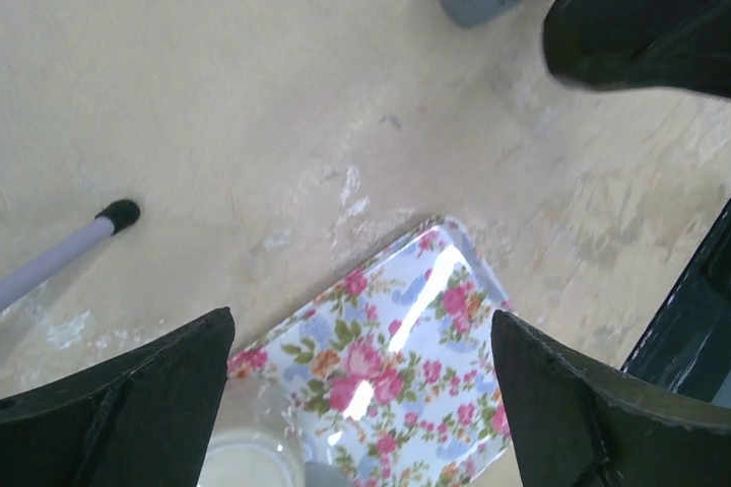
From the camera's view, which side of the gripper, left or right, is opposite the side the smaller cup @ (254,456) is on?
right
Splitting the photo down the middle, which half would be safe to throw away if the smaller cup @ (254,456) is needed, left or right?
right
